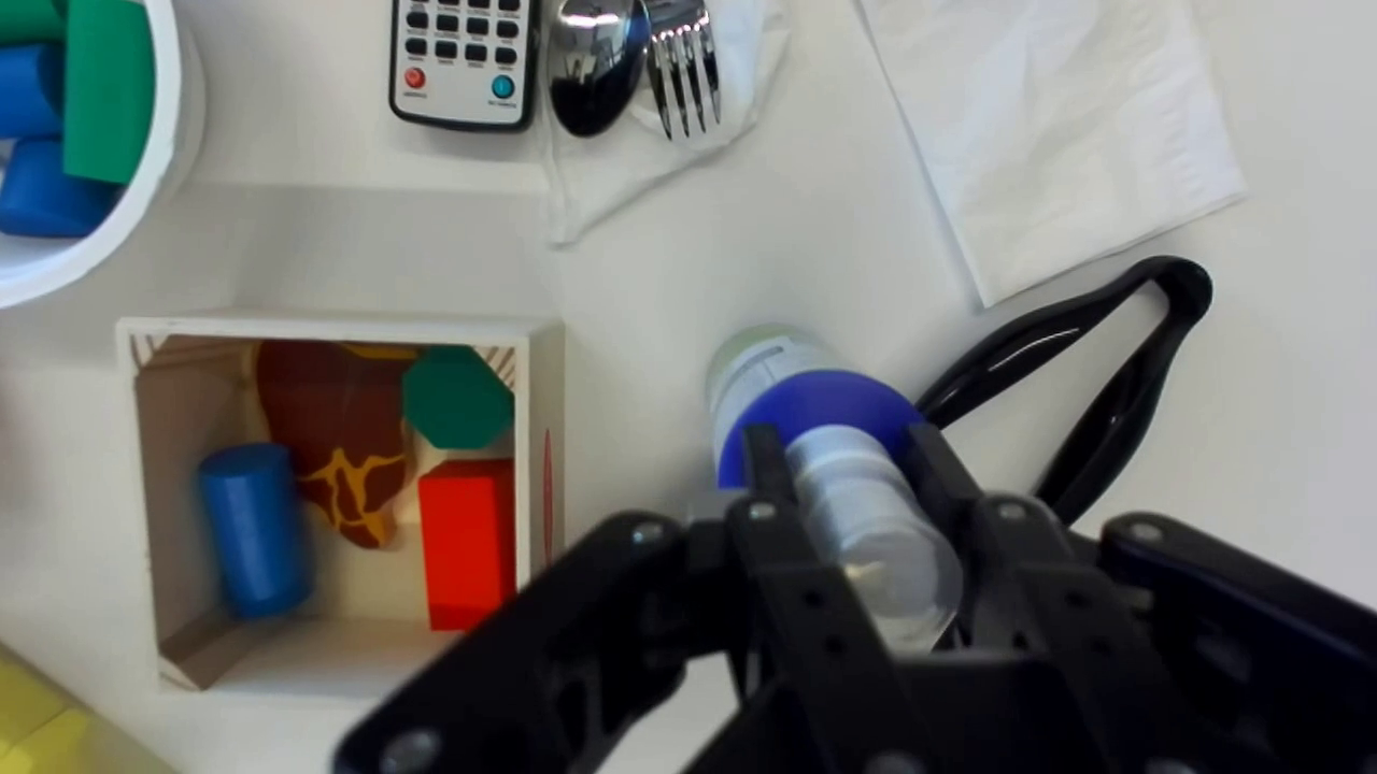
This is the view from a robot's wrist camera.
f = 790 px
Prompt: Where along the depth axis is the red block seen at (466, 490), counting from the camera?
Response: 292 mm

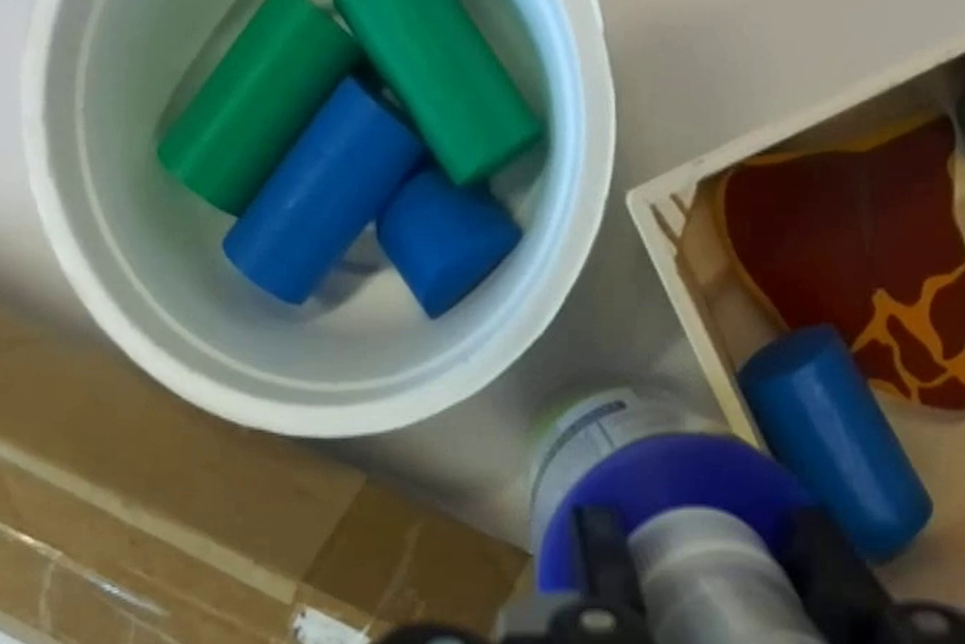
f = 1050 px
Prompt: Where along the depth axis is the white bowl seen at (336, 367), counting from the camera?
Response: 296 mm

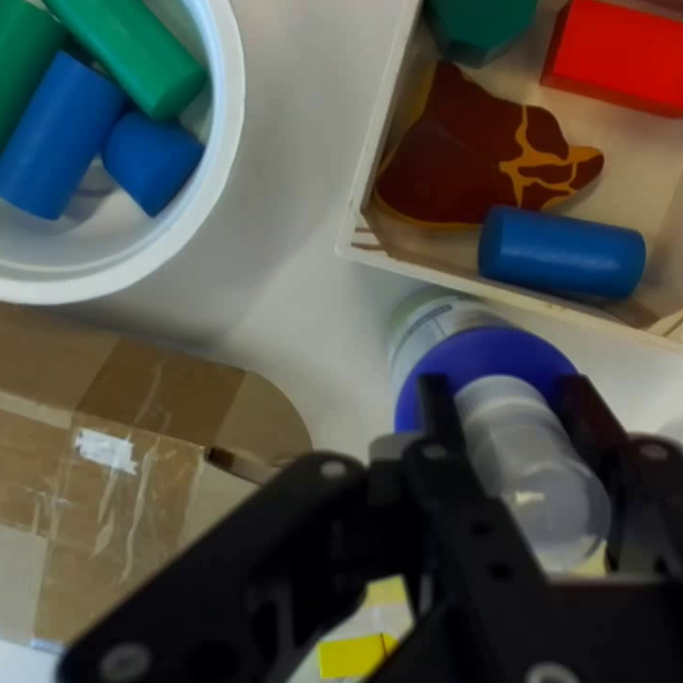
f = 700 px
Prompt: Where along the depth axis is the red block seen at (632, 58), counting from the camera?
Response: 258 mm

